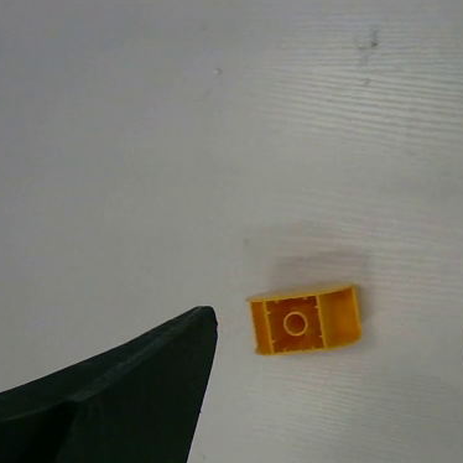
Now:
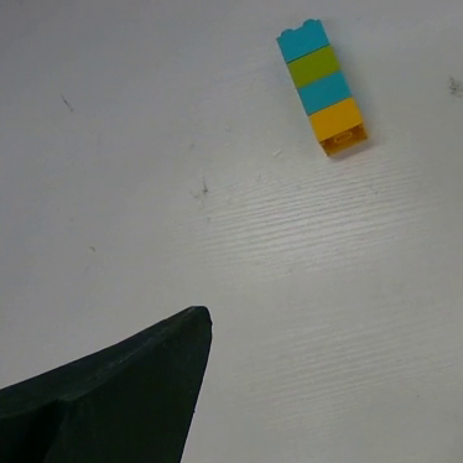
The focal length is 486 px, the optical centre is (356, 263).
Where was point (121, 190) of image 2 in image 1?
[272, 9]
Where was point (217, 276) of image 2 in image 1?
[356, 152]
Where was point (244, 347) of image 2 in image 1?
[363, 241]
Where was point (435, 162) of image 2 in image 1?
out of view
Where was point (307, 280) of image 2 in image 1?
[460, 191]
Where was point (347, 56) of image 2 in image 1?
out of view
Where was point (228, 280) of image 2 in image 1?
[368, 160]
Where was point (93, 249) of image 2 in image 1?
[220, 72]
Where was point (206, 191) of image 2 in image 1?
[374, 44]
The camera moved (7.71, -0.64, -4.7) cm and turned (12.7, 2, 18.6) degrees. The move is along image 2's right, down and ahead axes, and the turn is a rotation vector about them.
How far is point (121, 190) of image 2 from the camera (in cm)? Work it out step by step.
Same point in image 1: (272, 9)
Lens distortion: small
Without the rotation = (272, 9) rotated by (-12.7, -2, -18.6) degrees = (207, 169)
Disparity in x = 207 - 121 = 86 px
Pixels from centre = 207 - 356 = -149 px
Depth = (focal length * move right - pixels from centre * move ahead) / disparity = (486 * 7.71 - (-149) * (-4.7)) / 86 = (3747.06 - 700.3) / 86 = 3046.76 / 86 = 35.4 cm
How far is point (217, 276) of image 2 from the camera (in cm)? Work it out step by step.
Same point in image 1: (356, 152)
Lens distortion: small
Without the rotation = (356, 152) rotated by (-12.7, -2, -18.6) degrees = (322, 268)
Disparity in x = 322 - 217 = 105 px
Pixels from centre = 322 - 356 = -34 px
Depth = (focal length * move right - pixels from centre * move ahead) / disparity = (486 * 7.71 - (-34) * (-4.7)) / 105 = (3747.06 - 159.8) / 105 = 3587.26 / 105 = 34.2 cm
